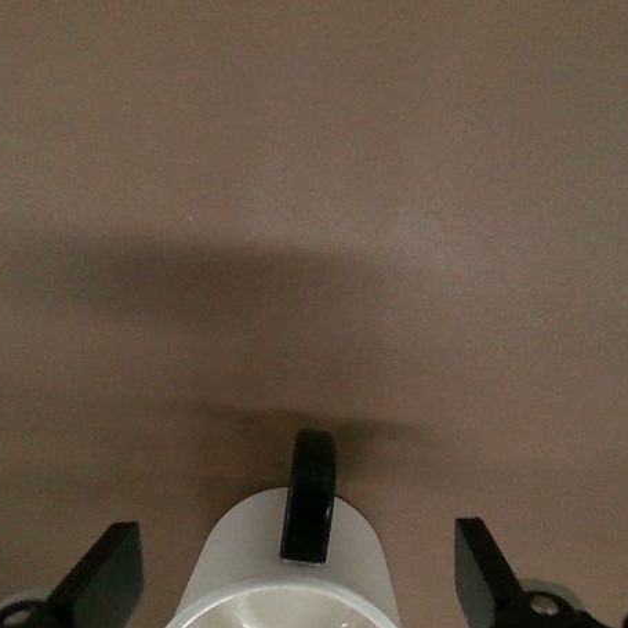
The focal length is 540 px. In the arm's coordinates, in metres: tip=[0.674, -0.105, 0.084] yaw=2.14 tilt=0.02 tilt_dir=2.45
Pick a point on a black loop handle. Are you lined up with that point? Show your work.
Black loop handle: pixel (314, 463)
Where the gripper would land: (301, 505)
Error right in the picture ~ 0.004 m
Error up in the picture ~ 0.013 m
Picture right, in the arm's axes = (cos(yaw), sin(yaw)) = (cos(2.14), sin(2.14)) = (-0.539, 0.842)
Picture up, in the arm's axes = (-sin(yaw), cos(yaw)) = (-0.842, -0.539)
Move = error right * picture right + error up * picture up = 0.004 * (-0.539, 0.842) + 0.013 * (-0.842, -0.539) = (-0.013, -0.004) m
Target = tip + move = (0.674, -0.105) + (-0.013, -0.004) = (0.661, -0.109) m
Distance to move = sqrt((-0.013)**2 + (-0.004)**2) = 0.014 m
Lined up (within 0.02 m)? 0.014 < 0.02, so yes
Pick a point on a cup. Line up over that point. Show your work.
Cup: pixel (262, 579)
Where the gripper would land: (301, 505)
Error right in the picture ~ -0.013 m
Error up in the picture ~ -0.024 m
Picture right, in the arm's axes = (cos(yaw), sin(yaw)) = (cos(2.14), sin(2.14)) = (-0.539, 0.842)
Picture up, in the arm's axes = (-sin(yaw), cos(yaw)) = (-0.842, -0.539)
Move = error right * picture right + error up * picture up = -0.013 * (-0.539, 0.842) + (-0.024) * (-0.842, -0.539) = (0.027, 0.002) m
Target = tip + move = (0.674, -0.105) + (0.027, 0.002) = (0.701, -0.103) m
Distance to move = sqrt(0.027**2 + 0.002**2) = 0.027 m
Lined up before moving (within 0.02 m)? 0.027 >= 0.02, so no
